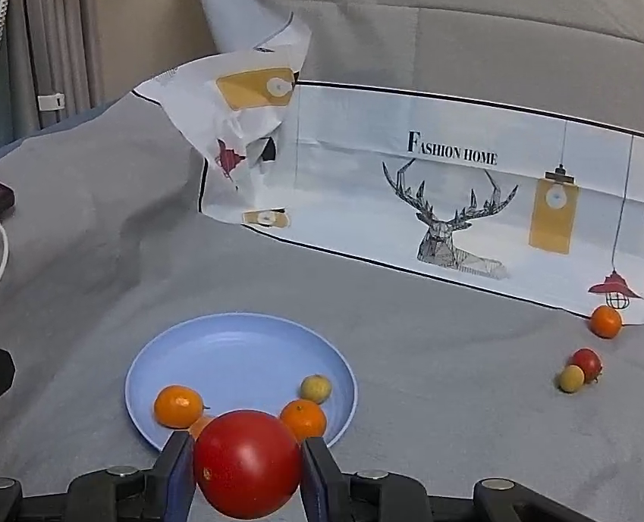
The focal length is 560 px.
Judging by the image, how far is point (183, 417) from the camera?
16.57 inches

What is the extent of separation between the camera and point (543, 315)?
611 mm

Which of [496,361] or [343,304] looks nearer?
[496,361]

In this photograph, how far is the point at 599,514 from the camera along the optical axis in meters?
0.377

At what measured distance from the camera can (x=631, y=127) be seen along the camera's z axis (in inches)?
25.65

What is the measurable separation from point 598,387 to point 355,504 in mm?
503

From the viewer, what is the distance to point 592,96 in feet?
2.167

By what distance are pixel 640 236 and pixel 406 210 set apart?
0.332m

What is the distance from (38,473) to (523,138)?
26.44 inches

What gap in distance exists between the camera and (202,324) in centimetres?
51.8

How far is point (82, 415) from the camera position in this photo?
1.408 feet

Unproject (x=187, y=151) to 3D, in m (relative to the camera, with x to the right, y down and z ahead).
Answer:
(-0.155, -0.131, 0.649)

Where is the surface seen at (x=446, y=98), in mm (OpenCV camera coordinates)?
(169, -217, 727)

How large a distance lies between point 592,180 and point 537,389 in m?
0.331

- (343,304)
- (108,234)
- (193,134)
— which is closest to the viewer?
(108,234)

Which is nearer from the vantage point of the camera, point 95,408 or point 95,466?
point 95,466

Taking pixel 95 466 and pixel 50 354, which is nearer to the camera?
pixel 95 466

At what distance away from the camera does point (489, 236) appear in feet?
2.438

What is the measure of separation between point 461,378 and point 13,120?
887mm

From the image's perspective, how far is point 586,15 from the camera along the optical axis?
634mm

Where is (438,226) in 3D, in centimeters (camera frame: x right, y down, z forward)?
(15.7, -4.7, 75.9)

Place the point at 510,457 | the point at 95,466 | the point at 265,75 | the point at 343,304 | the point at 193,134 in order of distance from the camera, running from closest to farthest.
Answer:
1. the point at 95,466
2. the point at 510,457
3. the point at 343,304
4. the point at 193,134
5. the point at 265,75

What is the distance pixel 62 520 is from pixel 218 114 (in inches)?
27.39
